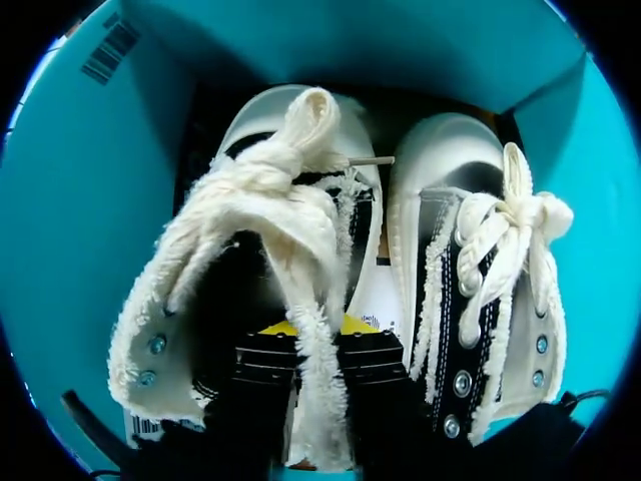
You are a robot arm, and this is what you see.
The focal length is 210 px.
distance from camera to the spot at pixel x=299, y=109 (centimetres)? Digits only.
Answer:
6.7
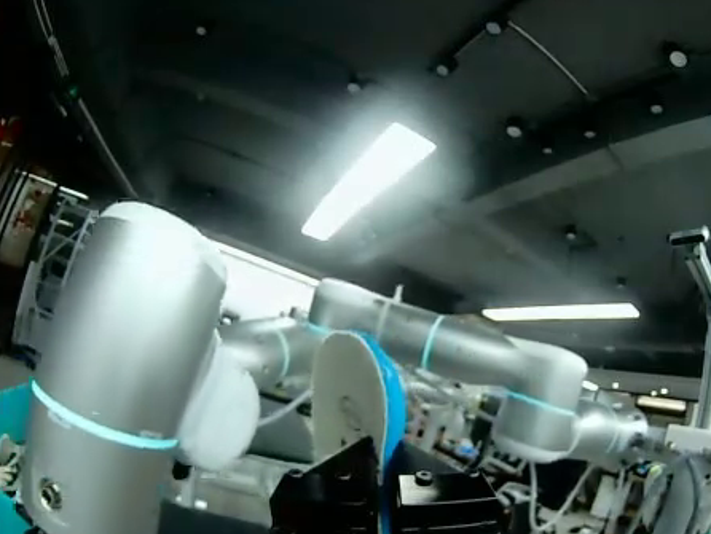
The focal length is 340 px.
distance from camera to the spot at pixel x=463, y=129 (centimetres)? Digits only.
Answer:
217.3
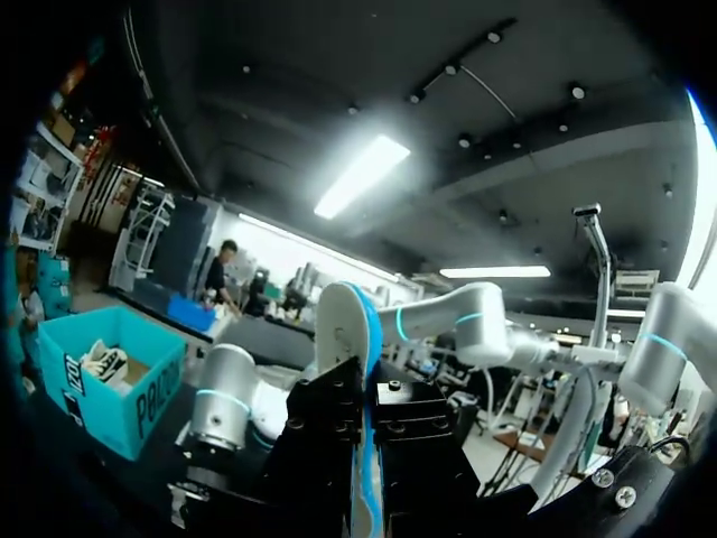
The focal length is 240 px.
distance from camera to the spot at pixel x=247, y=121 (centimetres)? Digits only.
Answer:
229.2
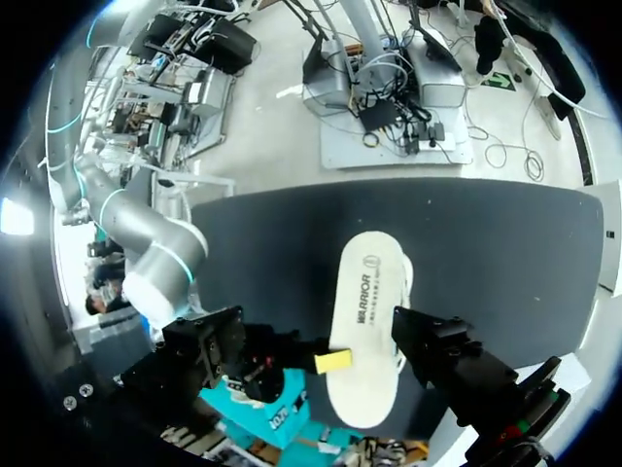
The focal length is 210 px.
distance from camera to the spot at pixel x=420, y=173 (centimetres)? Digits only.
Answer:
90.3
